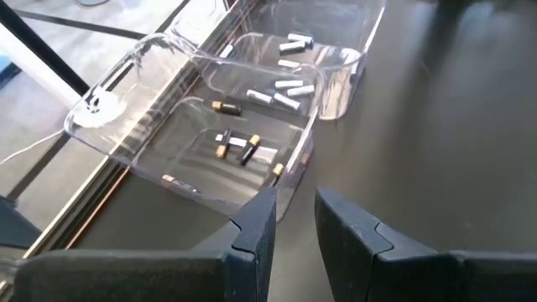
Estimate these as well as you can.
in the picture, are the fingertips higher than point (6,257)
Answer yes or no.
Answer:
Yes
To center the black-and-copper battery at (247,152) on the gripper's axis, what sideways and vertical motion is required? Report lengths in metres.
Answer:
Left 0.042 metres, down 0.066 metres
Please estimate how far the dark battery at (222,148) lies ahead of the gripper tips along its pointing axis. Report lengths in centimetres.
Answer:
Roughly 24.8 centimetres
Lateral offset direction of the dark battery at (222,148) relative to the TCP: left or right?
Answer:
Left
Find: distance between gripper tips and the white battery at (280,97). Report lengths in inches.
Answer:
Roughly 11.8 inches
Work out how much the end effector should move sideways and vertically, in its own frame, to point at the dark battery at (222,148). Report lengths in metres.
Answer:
Left 0.076 metres, down 0.062 metres
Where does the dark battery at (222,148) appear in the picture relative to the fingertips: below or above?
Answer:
Above
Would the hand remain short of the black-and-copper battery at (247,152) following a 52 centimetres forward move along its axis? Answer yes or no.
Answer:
No
